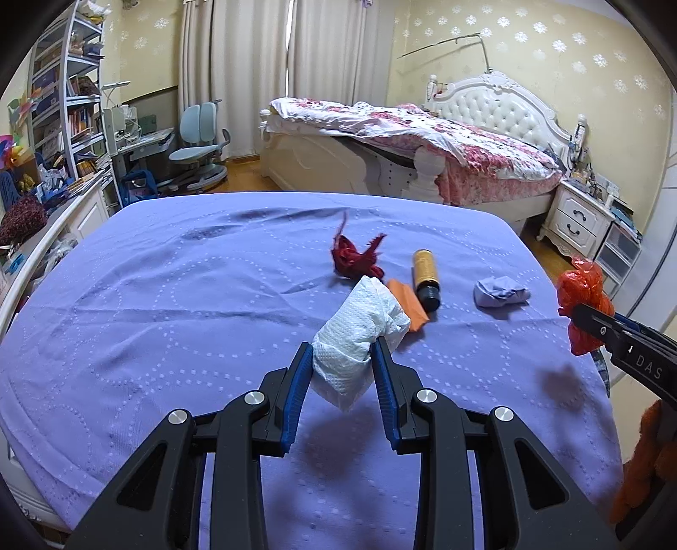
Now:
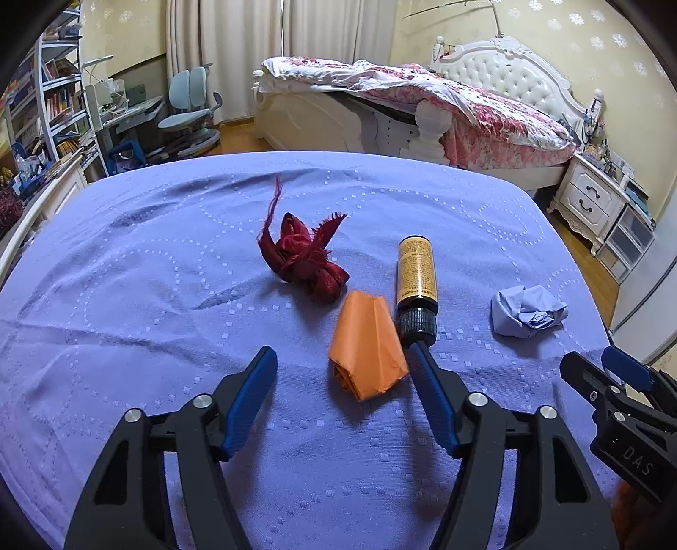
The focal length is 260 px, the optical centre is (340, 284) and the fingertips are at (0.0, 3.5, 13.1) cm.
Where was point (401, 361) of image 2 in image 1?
[424, 314]
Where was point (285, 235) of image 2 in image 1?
[342, 248]
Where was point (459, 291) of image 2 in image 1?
[453, 283]
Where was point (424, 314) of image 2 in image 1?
[432, 290]
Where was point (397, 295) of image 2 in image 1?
[415, 283]
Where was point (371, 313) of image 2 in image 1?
[402, 292]
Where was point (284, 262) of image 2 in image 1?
[345, 265]
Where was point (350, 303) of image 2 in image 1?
[389, 286]
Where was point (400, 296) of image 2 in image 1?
[416, 282]
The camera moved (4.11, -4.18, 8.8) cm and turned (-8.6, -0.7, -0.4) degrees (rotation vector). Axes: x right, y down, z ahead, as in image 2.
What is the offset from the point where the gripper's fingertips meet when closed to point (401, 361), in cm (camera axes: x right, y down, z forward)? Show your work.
Same point in image 1: (424, 314)
Lens distortion: small
Without the rotation = (424, 314) rotated by (8.6, 0.7, 0.4) degrees = (427, 275)
Parallax in y = 275 - 361 = -86 px
Pixels from centre = 275 - 284 = -9 px
Depth = (focal length * move down - pixels from centre * move ahead) / parallax = (260 * (-4.18) - (-9) * 8.8) / (-86) = (-1086.8 - (-79.2)) / (-86) = -1007.6 / (-86) = 11.7 cm
Right of the camera ~ 2.9 cm
Down from the camera ~ 3.6 cm
Offset = (right, down, depth) - fingertips = (2.9, 3.6, 11.7) - (0.0, 3.5, 13.1) = (2.9, 0.1, -1.4) cm
Between the fingers? maybe
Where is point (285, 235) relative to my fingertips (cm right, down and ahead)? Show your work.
Same point in image 1: (342, 248)
Lens distortion: small
Without the rotation = (342, 248) rotated by (8.6, 0.7, 0.4) degrees = (346, 207)
Parallax in x = 346 - 285 = 61 px
Pixels from centre = 346 - 340 = 6 px
Depth = (focal length * move right - pixels from centre * move ahead) / parallax = (260 * 4.11 - 6 * 8.8) / 61 = (1068.6 - 52.8) / 61 = 1015.8 / 61 = 16.7 cm
Right of the camera ~ -3.6 cm
Down from the camera ~ -3.3 cm
Offset = (right, down, depth) - fingertips = (-3.6, -3.3, 16.7) - (0.0, 3.5, 13.1) = (-3.6, -6.8, 3.6) cm
Between the fingers? no
